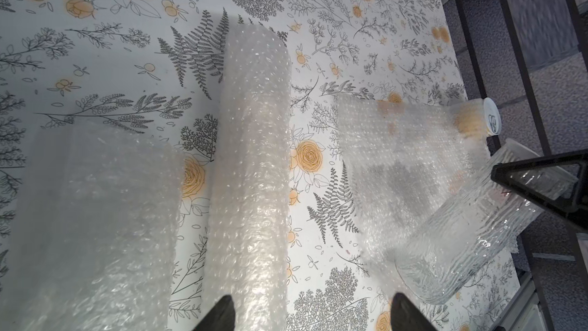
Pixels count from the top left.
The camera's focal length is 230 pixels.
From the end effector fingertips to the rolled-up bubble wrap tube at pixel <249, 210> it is 10.7 centimeters.
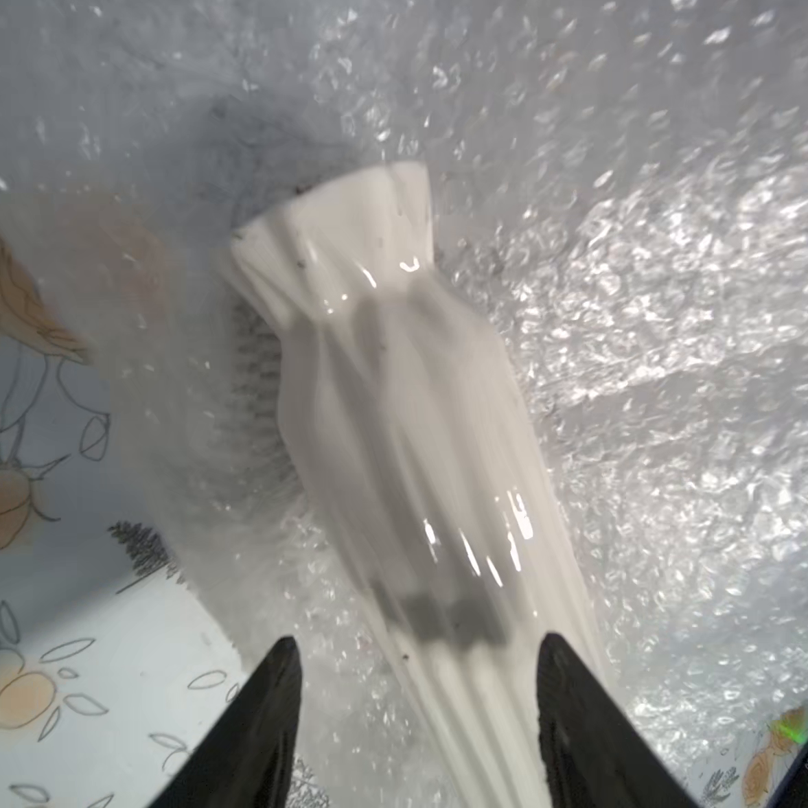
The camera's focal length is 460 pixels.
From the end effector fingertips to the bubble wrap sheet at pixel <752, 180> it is 12.7 centimeters.
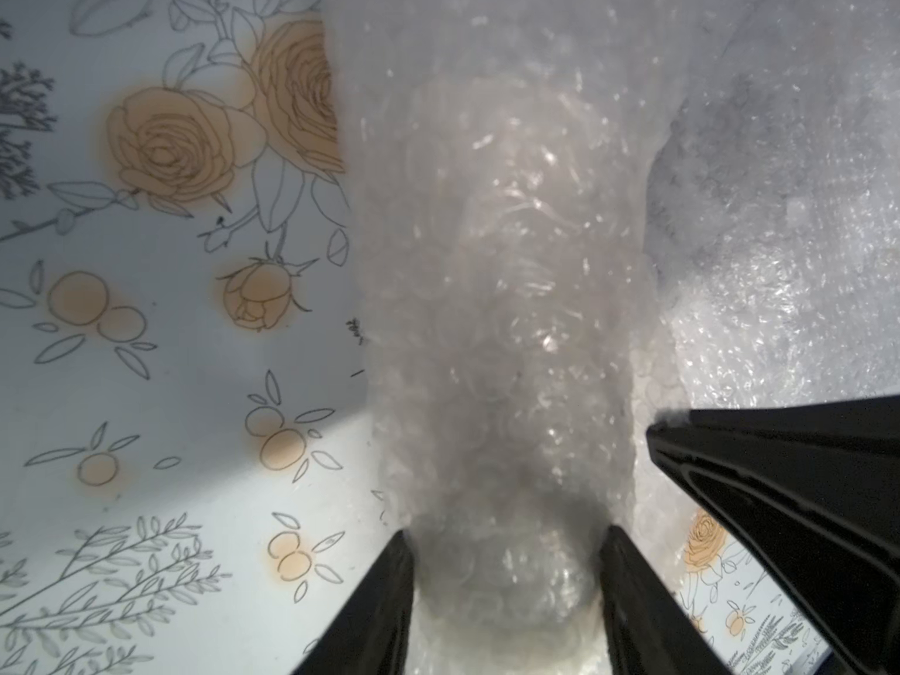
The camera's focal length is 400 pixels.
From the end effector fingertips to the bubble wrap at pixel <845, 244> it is 24.2 centimeters.
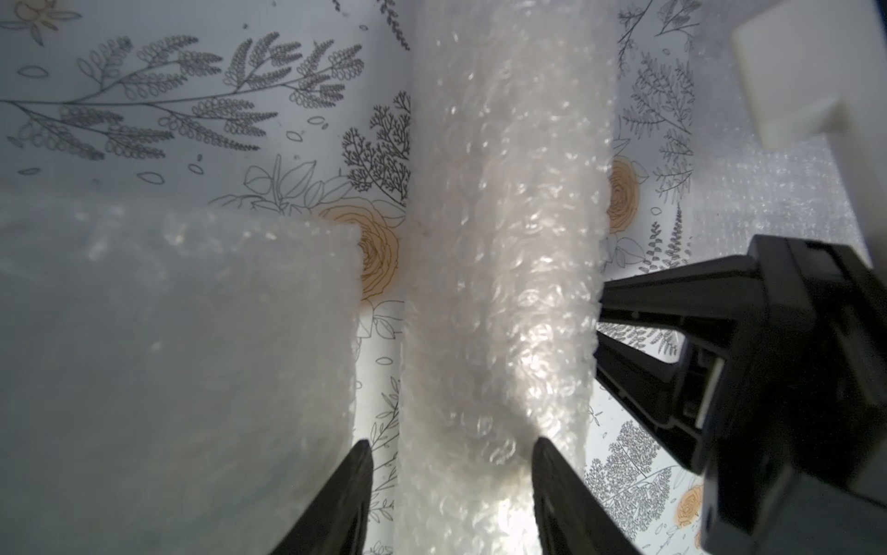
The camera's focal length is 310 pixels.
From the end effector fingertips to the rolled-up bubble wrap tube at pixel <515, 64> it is 10.7 centimeters.
